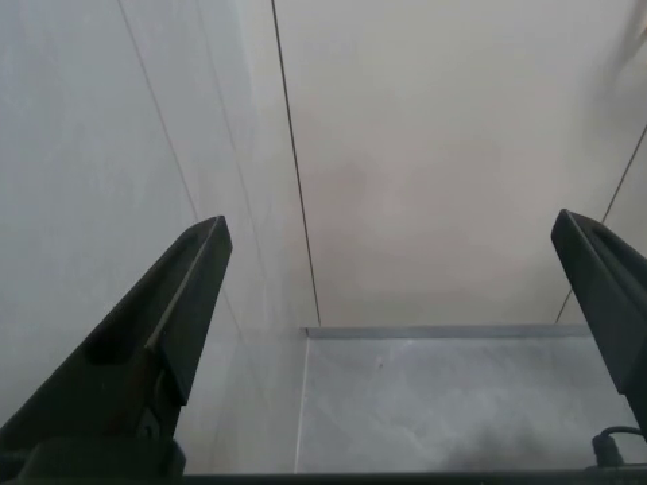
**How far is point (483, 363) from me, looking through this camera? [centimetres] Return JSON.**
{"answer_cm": 79.2}

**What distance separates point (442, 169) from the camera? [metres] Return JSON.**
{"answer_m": 0.496}

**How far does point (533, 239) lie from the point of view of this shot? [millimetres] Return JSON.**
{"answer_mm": 562}

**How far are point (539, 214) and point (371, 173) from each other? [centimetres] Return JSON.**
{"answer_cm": 22.3}

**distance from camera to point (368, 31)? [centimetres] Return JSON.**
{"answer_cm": 40.1}

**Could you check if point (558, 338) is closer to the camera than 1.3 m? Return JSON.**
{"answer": true}

